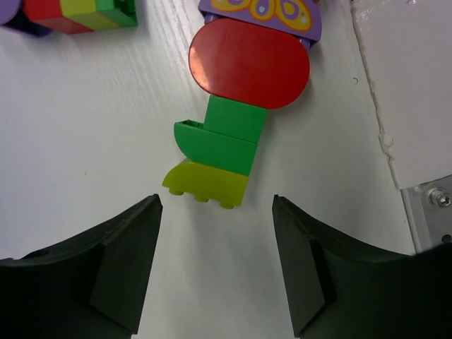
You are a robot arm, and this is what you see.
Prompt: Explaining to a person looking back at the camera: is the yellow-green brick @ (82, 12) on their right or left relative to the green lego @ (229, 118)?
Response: right

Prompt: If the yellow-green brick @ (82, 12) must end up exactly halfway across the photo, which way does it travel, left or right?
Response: right

